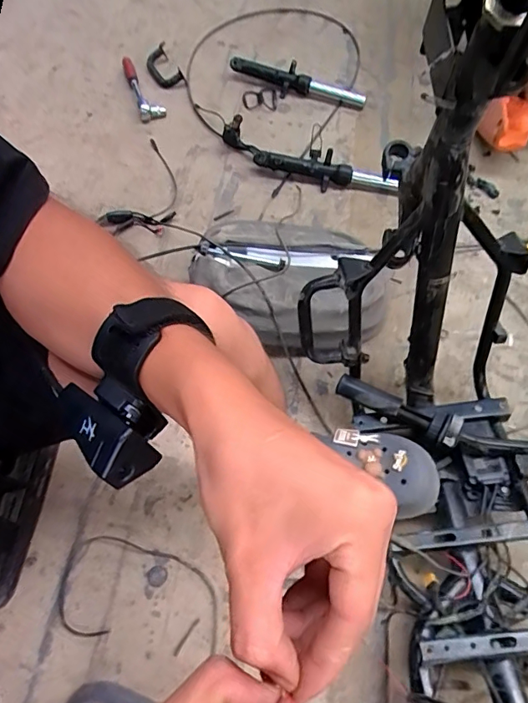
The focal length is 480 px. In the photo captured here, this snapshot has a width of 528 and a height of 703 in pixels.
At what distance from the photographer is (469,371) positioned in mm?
829

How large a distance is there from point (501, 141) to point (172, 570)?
0.993 m

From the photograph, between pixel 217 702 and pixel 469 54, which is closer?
pixel 217 702

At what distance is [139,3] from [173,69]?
11.91 inches

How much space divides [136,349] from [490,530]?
579 mm

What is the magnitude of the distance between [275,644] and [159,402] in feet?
0.399

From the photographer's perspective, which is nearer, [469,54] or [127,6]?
[469,54]

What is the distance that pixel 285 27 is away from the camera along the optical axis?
117.1 centimetres

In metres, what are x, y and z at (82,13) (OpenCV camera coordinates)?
(-0.479, -0.891, 1.259)

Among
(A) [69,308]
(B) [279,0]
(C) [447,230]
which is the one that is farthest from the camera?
(B) [279,0]

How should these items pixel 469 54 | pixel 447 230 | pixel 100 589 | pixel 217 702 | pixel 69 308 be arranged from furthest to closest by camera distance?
pixel 100 589 > pixel 447 230 > pixel 469 54 > pixel 69 308 > pixel 217 702

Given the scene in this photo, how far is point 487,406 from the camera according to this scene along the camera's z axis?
0.720 m

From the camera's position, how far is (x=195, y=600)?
658 mm

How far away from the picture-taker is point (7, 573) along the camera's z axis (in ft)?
2.070

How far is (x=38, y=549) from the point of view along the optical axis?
2.259ft

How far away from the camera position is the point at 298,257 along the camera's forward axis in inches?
32.88

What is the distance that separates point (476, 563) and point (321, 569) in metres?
0.496

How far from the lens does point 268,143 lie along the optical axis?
1074mm

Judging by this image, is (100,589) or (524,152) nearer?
(100,589)

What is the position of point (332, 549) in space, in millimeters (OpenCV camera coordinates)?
(27, 77, 185)

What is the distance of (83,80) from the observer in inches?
45.25

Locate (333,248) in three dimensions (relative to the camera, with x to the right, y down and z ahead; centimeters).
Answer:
(12.5, -18.5, 85.7)

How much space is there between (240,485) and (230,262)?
0.643 meters
